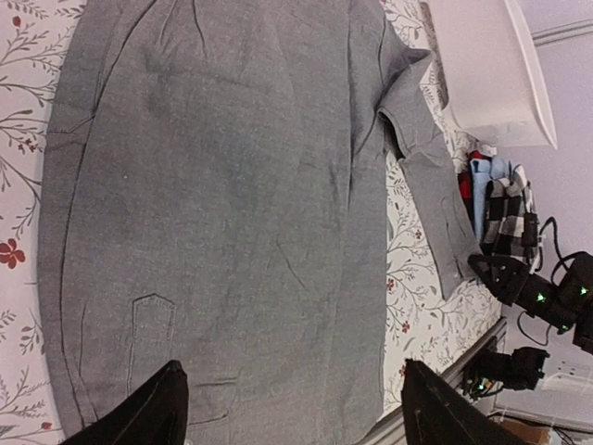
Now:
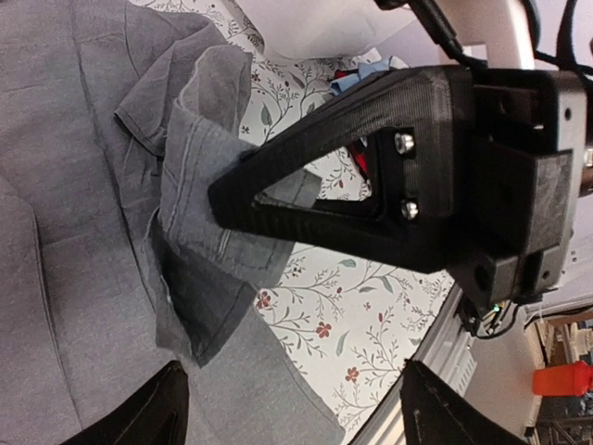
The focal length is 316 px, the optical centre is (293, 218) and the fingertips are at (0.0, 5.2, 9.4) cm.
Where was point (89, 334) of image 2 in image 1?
[295, 245]
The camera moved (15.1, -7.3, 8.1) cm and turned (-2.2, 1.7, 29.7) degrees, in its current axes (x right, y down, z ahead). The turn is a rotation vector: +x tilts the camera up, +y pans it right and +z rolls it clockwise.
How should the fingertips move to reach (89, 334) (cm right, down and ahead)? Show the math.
Match in image 1: (295, 245)
Lens distortion: too large to triangulate
Depth by eye ≈ 18.6 cm
Right of the camera ≈ -14.8 cm
Down from the camera ≈ 8.4 cm
From the fingertips = (right, down, depth) - fingertips = (-14.8, 8.4, 18.6) - (0.0, 5.2, 9.4) = (-14.8, 3.2, 9.2) cm
Is that point where the fingertips would close? no
